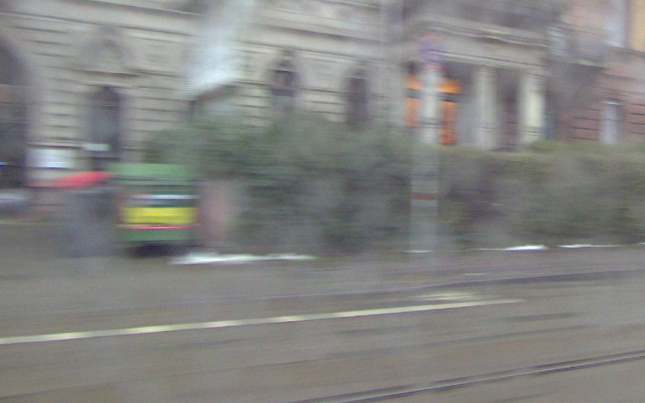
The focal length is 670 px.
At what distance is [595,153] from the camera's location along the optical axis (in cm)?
1428

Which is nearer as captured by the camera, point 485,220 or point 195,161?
point 195,161

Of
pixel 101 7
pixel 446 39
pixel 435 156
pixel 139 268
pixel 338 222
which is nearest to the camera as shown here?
pixel 139 268

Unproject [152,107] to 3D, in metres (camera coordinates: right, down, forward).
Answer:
(-4.02, -2.17, 16.41)

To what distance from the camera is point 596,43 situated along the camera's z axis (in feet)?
70.0

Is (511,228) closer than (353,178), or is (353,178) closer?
(353,178)

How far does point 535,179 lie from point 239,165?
251 inches

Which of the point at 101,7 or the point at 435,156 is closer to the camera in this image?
the point at 435,156

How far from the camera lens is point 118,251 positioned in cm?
1031

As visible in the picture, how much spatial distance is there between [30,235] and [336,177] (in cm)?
518

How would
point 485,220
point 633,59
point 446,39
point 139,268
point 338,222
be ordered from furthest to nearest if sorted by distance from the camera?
point 633,59 → point 446,39 → point 485,220 → point 338,222 → point 139,268

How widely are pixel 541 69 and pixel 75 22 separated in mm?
13911

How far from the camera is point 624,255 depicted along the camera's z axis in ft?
38.1

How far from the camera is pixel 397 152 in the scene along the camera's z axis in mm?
12177

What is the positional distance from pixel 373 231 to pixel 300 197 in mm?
1540

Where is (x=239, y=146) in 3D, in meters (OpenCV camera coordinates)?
(-1.30, -0.84, 10.81)

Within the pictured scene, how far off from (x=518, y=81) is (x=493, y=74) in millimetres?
1348

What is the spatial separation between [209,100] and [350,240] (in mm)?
3373

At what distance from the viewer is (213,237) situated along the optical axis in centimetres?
1083

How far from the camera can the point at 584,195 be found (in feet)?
46.7

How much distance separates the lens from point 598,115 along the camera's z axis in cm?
2240

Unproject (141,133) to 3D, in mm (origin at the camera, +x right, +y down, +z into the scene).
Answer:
(-4152, -1511, 15969)

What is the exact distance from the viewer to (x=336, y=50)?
18338 mm
